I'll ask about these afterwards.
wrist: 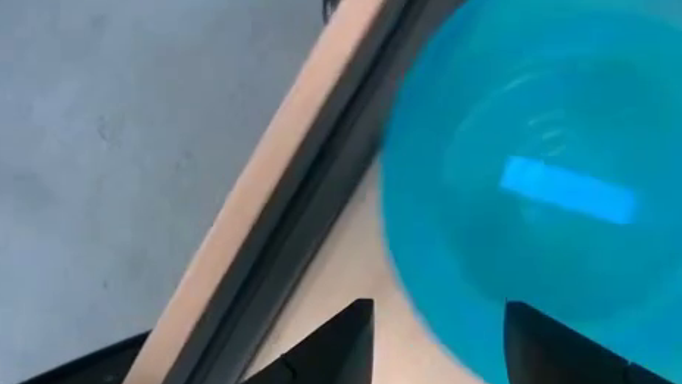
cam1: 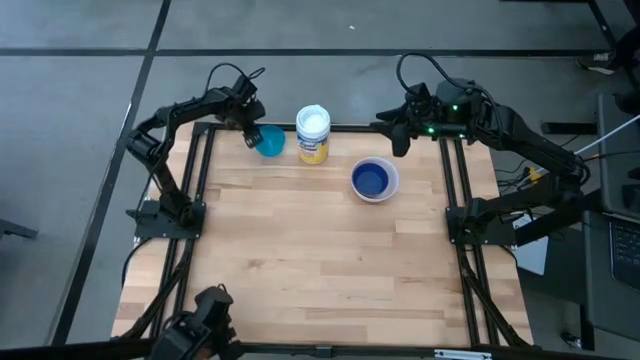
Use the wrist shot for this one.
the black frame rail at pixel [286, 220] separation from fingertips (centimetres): 6.7
